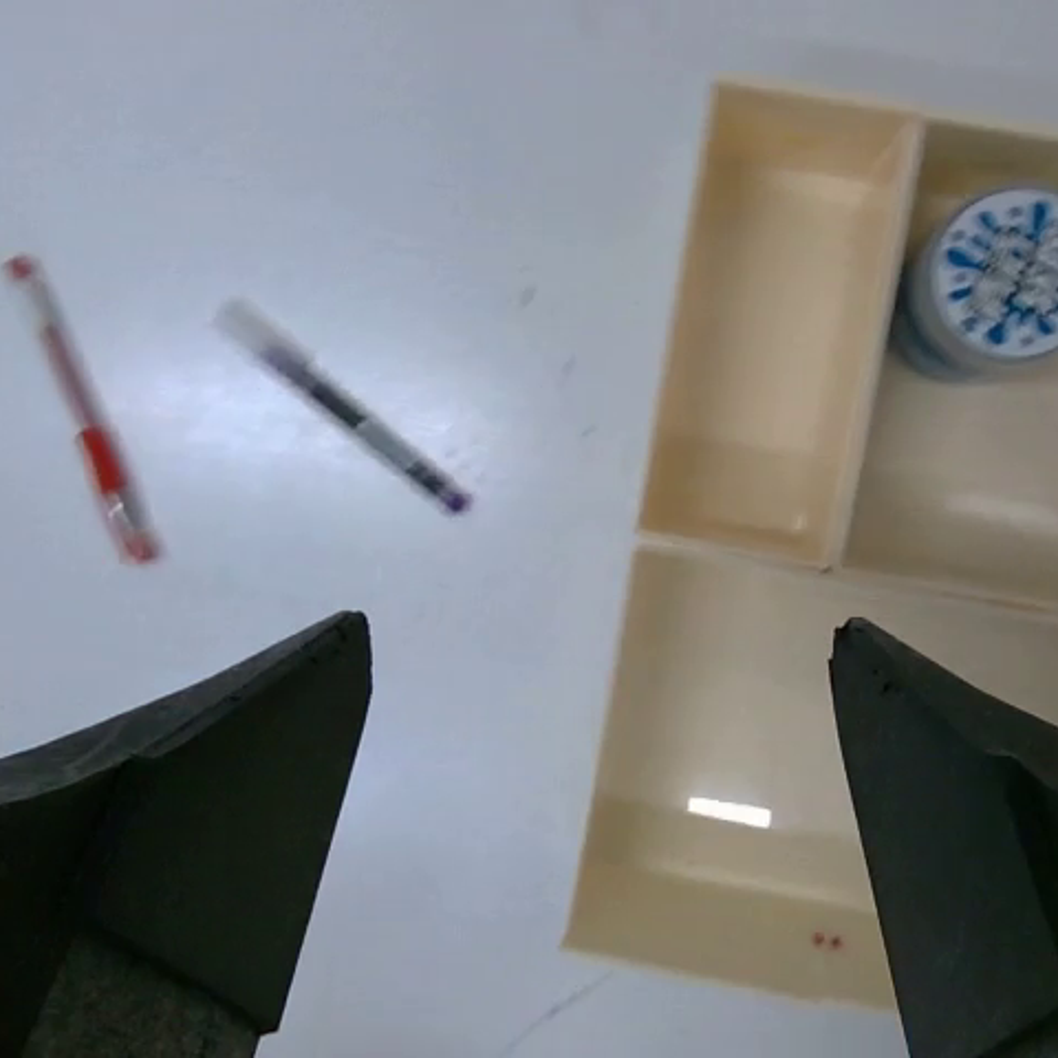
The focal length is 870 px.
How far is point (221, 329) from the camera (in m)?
0.39
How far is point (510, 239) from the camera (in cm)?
38.4
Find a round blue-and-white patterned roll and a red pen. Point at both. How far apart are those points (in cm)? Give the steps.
Round blue-and-white patterned roll: pixel (1001, 287), depth ≈ 30.4 cm
Red pen: pixel (124, 516), depth ≈ 40.3 cm
Difference in the image plane ≈ 37.7 cm
Depth difference = 40.3 − 30.4 = 9.9 cm
Total distance = √(difference in the image plane² + depth difference²) = √(37.7² + 9.9²) = 39.0 cm
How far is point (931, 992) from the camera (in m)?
0.10
